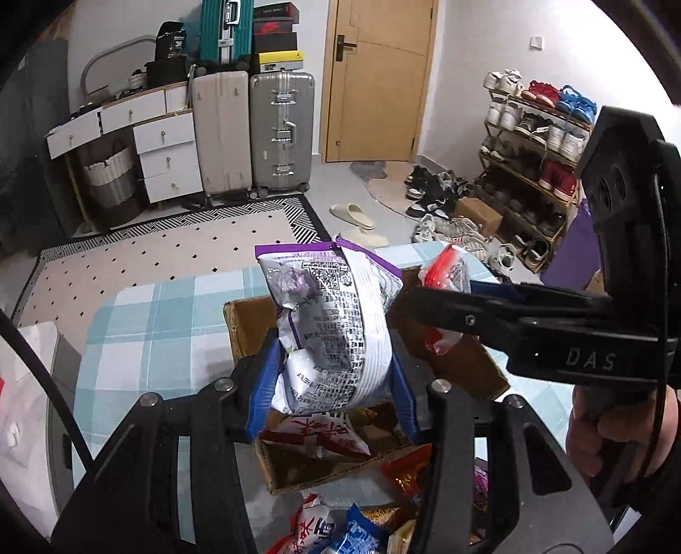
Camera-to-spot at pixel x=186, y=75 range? Close to 1.17 m.
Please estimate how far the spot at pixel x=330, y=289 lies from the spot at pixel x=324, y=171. Roughly 2.56 m in a straight line.
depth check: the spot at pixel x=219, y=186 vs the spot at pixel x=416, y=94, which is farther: The spot at pixel x=416, y=94, I'd say.
